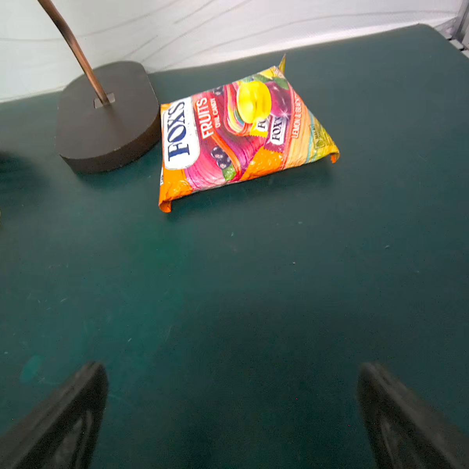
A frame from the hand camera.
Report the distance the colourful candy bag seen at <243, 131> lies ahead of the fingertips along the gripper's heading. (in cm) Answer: Only counting the approach direction, the colourful candy bag seen at <243, 131> is forward of the fingertip plane by 18.0 cm.
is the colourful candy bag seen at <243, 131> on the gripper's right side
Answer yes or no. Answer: Yes
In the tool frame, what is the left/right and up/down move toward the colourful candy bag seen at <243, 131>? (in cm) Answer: The in-plane displacement from the gripper axis to the colourful candy bag seen at <243, 131> amounts to 1.4 cm to the right and 5.7 cm up.
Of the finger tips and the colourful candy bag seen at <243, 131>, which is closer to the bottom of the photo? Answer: The finger tips are closer to the bottom edge than the colourful candy bag seen at <243, 131>.
